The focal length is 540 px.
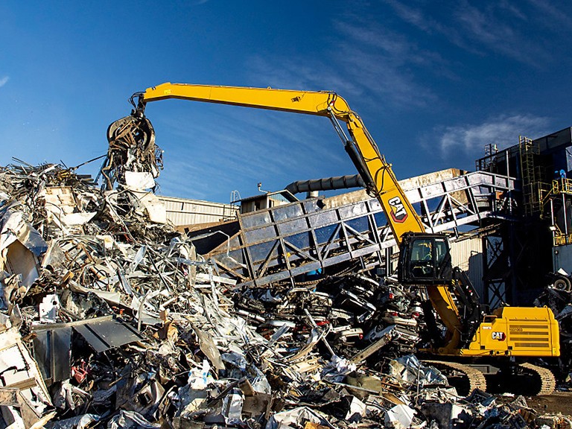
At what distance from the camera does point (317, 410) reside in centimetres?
607

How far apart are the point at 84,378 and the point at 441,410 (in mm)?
4180

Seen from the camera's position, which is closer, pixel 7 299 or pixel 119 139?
pixel 7 299

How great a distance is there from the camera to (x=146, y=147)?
40.3ft

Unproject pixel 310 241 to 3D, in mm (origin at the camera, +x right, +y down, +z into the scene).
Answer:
(611, 687, 13667)

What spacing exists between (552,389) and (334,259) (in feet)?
18.9

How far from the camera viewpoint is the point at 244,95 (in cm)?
1118

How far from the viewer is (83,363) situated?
6483mm

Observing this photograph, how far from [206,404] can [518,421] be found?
3.37 metres

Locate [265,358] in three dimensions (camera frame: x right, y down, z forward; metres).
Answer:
(-0.30, 2.08, 7.81)

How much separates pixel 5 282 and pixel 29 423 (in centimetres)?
212

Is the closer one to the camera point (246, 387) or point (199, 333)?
point (246, 387)

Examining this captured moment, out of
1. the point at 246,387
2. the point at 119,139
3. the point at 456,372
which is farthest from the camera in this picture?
the point at 119,139

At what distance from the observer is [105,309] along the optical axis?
24.5ft

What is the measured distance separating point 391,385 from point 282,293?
5258 millimetres

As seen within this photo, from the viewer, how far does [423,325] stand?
12.0 meters

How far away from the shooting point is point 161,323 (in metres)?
7.42

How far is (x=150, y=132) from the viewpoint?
12.4 m

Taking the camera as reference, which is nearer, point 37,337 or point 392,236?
point 37,337

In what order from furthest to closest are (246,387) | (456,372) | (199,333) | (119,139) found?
(119,139) → (456,372) → (199,333) → (246,387)

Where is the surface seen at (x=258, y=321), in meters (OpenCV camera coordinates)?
(-0.57, 2.23, 11.27)

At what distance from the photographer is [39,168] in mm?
10731

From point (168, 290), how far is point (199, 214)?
47.7 ft
